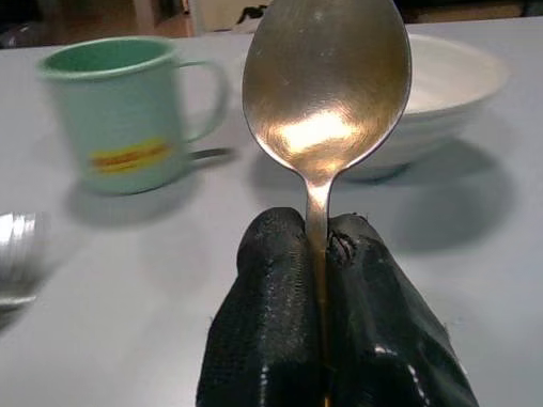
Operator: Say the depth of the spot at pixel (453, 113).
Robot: Close to 22.2 cm.
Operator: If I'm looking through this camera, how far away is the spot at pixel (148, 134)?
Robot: It's roughly 26.6 cm from the lens.
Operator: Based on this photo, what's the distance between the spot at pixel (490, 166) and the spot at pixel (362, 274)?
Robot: Somewhere around 24.3 cm.
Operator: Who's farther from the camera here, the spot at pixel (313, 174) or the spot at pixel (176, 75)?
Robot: Looks like the spot at pixel (176, 75).
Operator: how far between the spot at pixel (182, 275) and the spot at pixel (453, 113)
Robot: Approximately 15.9 cm.
